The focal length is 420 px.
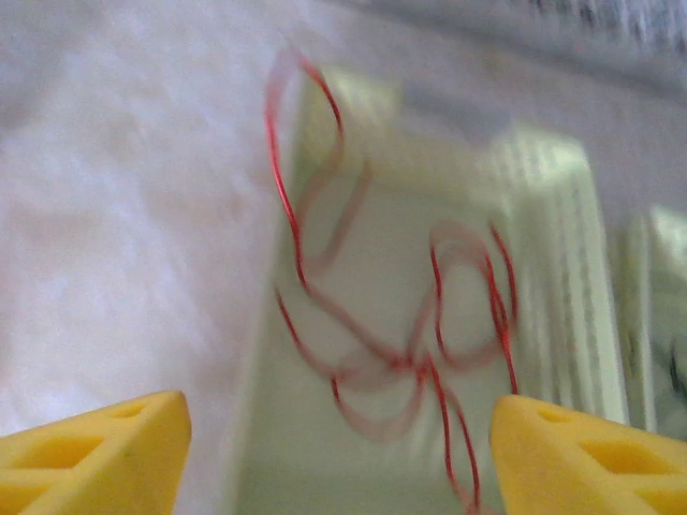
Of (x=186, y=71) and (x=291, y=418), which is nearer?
(x=291, y=418)

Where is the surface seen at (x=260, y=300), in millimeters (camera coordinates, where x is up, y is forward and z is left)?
(-27, 282, 51)

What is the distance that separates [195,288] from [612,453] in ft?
0.81

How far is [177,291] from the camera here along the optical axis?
27.1 centimetres

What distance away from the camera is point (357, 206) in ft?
1.06

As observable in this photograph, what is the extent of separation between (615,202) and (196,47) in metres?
0.40

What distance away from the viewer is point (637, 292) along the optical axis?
0.27 meters

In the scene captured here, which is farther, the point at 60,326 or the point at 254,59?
the point at 254,59

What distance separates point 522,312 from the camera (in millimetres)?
320

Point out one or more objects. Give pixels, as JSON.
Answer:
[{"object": "blurred red cables", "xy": [429, 365]}]

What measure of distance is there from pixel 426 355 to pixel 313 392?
0.08 m

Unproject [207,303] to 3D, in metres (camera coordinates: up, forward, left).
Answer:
(-0.027, 0.273, 0.083)

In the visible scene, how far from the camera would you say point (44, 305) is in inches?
9.76

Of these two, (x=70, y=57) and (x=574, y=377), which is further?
(x=70, y=57)

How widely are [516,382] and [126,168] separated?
0.32m

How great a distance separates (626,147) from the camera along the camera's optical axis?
1.425 feet

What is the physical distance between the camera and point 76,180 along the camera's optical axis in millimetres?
278

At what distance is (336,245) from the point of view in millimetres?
308
